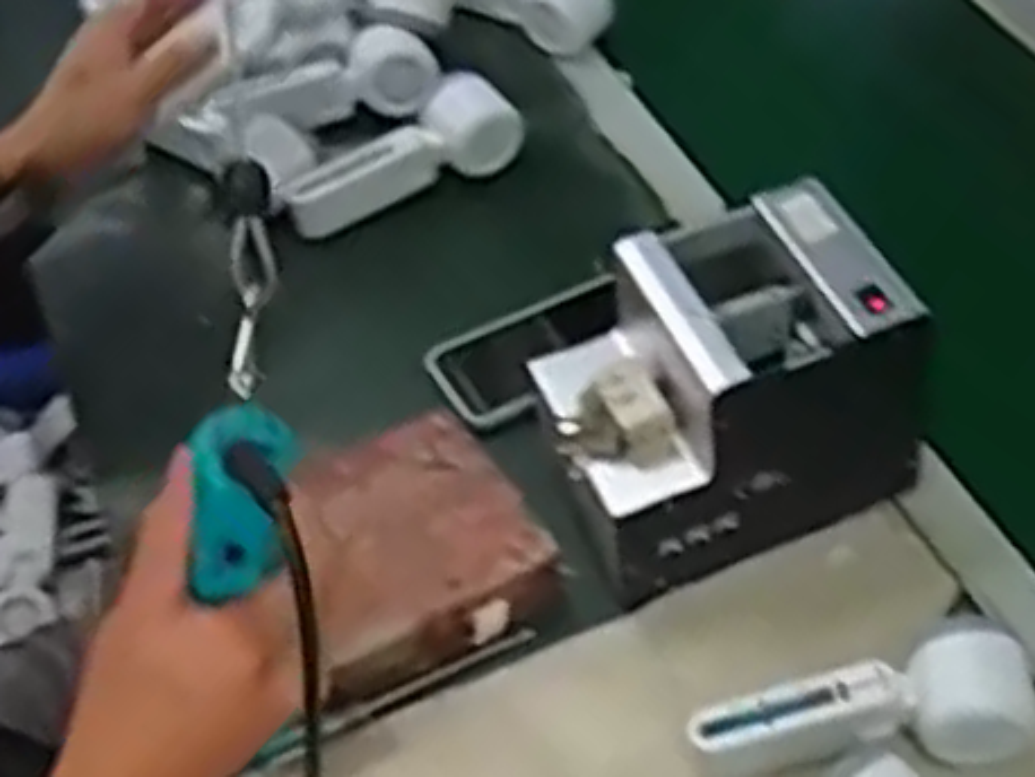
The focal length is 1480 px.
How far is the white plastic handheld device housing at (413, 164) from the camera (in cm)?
103.0
